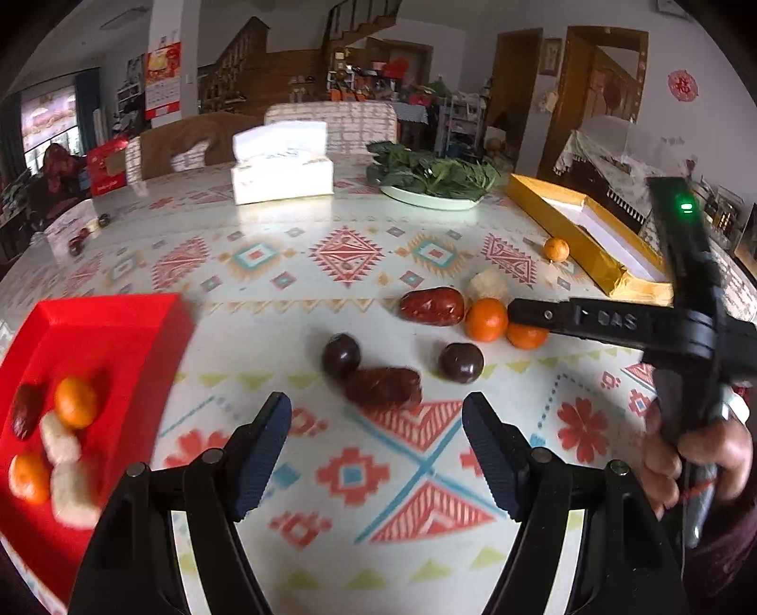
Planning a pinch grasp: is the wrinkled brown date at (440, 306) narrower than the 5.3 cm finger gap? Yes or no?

yes

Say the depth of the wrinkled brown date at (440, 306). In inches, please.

7.9 in

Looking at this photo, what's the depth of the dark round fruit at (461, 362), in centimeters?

17.1 cm

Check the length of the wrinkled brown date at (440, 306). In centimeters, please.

4.7 cm

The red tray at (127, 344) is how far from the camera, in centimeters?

17.0 cm

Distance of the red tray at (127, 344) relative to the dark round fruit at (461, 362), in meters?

0.254 m

